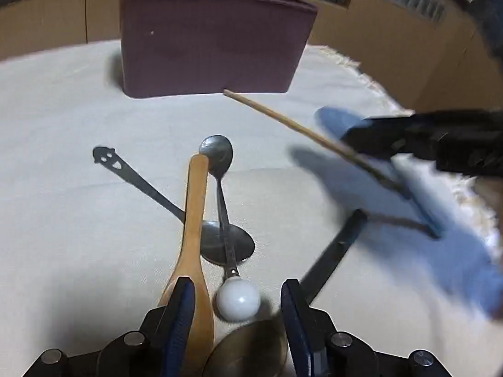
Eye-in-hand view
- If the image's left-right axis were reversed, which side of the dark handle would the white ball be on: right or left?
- Right
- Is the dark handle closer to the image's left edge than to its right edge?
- No
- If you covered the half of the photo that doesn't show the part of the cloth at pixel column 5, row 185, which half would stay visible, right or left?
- Left
